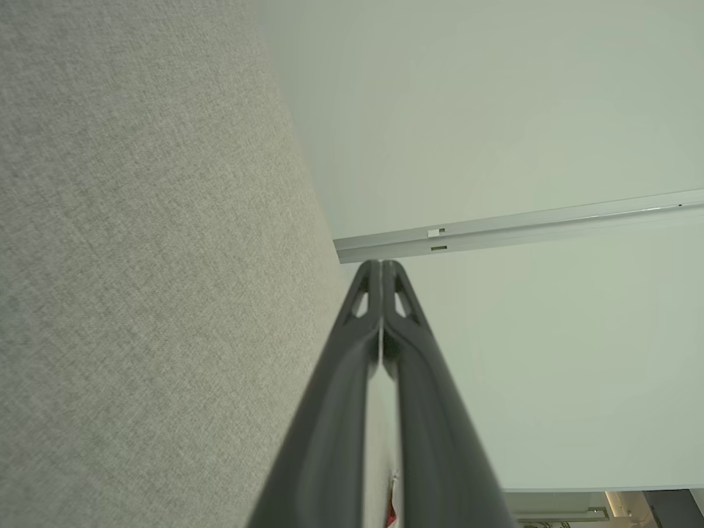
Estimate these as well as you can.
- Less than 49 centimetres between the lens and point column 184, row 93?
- yep
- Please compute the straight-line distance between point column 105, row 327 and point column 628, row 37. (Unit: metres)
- They're about 0.727 metres apart.
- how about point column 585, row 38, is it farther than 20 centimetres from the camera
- yep
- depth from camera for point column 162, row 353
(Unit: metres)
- 0.179 metres or so.
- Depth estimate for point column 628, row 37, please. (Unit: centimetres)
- I'd estimate 49.4 centimetres.
